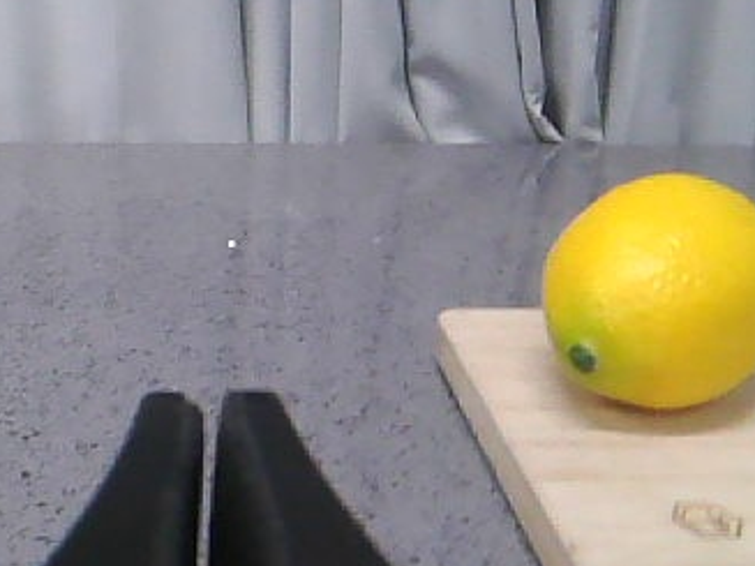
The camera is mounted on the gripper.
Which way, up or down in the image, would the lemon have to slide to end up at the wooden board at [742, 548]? down
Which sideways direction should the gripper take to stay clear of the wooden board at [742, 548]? left
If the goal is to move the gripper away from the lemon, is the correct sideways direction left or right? left
